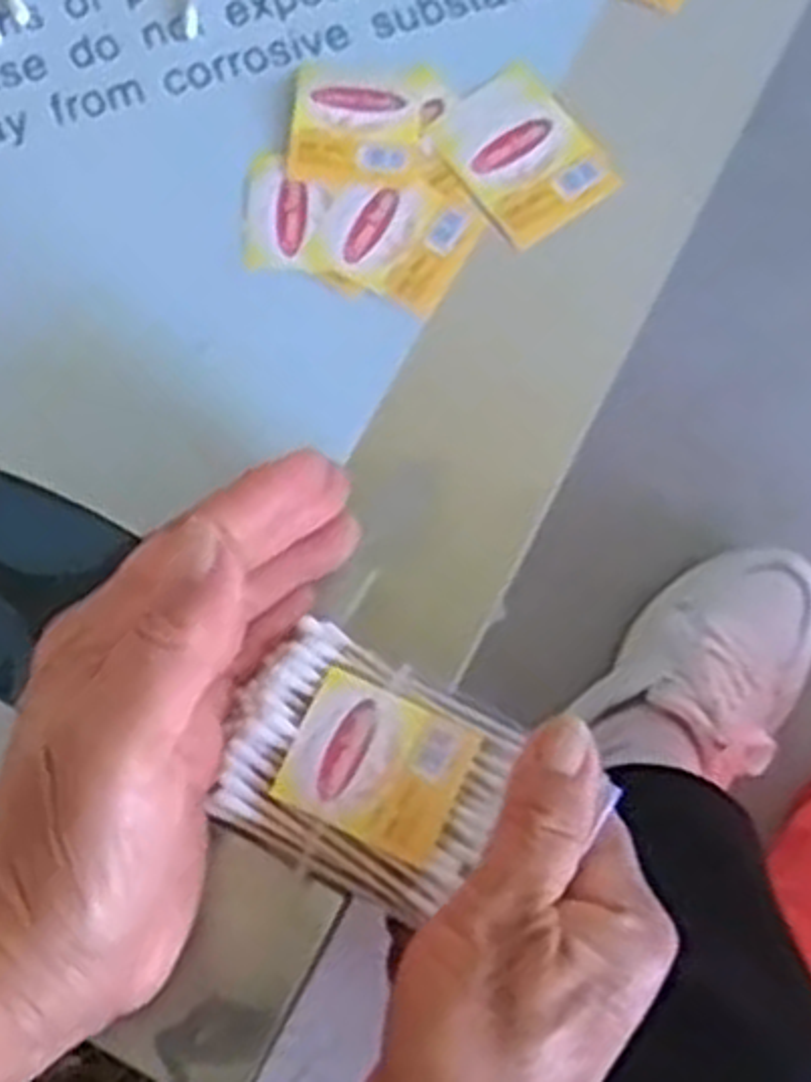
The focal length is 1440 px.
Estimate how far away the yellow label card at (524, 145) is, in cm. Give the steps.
Endpoints: (473, 91), (578, 218)
Physical size ≈ 5.1 cm
Size in the image = √((578 − 473)² + (218 − 91)²) = 165 px
Distance = focal length × physical size ÷ size in the image = 1440 × 5.1 ÷ 165 = 44.5 cm
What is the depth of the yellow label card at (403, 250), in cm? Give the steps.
Endpoints: (434, 162), (352, 291)
Physical size ≈ 4.6 cm
Size in the image = √((434 − 352)² + (291 − 162)²) = 153 px
Distance = focal length × physical size ÷ size in the image = 1440 × 4.6 ÷ 153 = 43.3 cm
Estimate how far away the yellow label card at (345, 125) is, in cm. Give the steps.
Endpoints: (289, 125), (420, 125)
Physical size ≈ 4.1 cm
Size in the image = 420 − 289 = 131 px
Distance = focal length × physical size ÷ size in the image = 1440 × 4.1 ÷ 131 = 45.1 cm
